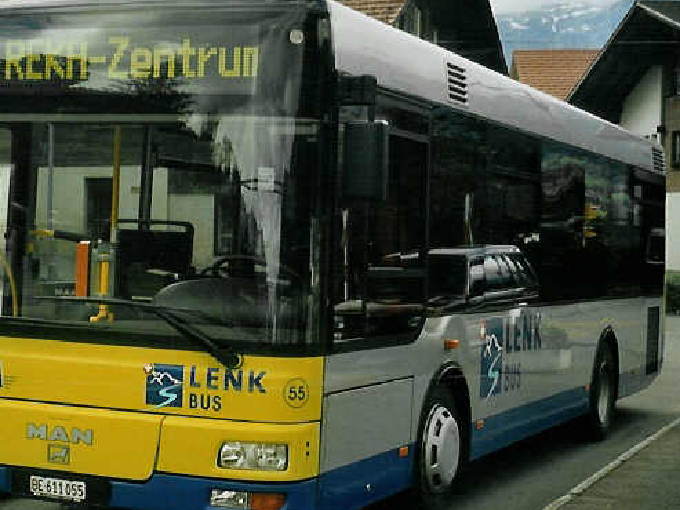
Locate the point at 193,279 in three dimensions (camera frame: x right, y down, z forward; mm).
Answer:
(-685, 113, 6203)

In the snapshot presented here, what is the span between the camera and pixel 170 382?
6.13 metres

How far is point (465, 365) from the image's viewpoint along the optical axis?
8.18m

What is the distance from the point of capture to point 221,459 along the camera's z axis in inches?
237

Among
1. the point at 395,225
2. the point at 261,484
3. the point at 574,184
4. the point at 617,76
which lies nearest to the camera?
the point at 261,484

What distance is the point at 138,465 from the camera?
20.2ft

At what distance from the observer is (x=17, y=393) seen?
21.1 feet

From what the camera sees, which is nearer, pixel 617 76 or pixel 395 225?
pixel 395 225

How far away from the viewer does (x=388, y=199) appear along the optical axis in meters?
7.02

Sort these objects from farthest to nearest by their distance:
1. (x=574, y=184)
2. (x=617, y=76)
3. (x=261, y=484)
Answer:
(x=617, y=76), (x=574, y=184), (x=261, y=484)

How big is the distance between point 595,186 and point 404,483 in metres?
5.21

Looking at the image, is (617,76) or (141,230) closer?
(141,230)

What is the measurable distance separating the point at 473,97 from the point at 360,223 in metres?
2.36

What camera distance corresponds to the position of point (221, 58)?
6181 mm

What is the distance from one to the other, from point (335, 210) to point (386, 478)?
1.62m

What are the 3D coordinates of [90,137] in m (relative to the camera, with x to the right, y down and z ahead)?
(-1.23, -0.58, 6.50)

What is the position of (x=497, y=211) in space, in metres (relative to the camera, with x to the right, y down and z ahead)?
(1.04, -0.29, 8.93)

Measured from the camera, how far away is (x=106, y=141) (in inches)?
253

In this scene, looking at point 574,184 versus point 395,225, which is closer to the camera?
point 395,225

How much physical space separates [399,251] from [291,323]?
131 cm

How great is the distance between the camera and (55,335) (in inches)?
252

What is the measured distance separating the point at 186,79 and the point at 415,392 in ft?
7.44

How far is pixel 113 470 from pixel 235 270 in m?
1.11
